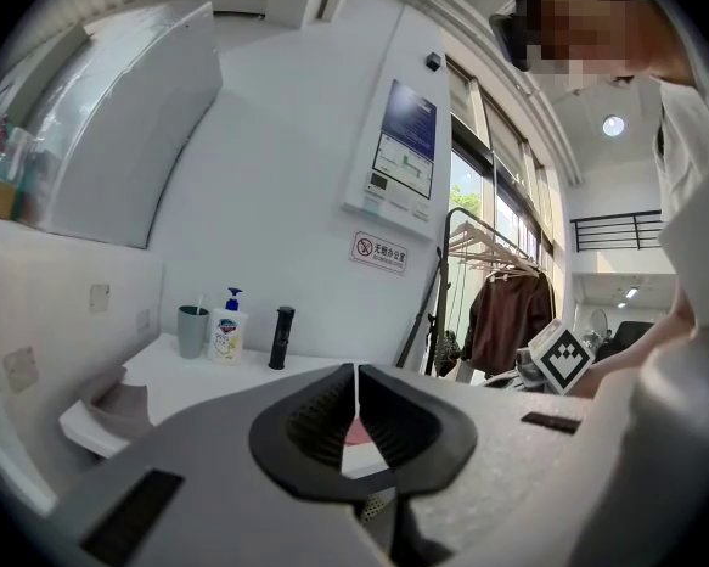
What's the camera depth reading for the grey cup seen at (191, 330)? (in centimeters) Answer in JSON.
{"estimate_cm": 35.8}

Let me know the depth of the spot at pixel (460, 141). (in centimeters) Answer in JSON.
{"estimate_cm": 132.8}

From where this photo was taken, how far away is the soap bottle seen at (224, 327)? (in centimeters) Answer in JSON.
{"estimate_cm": 39.7}

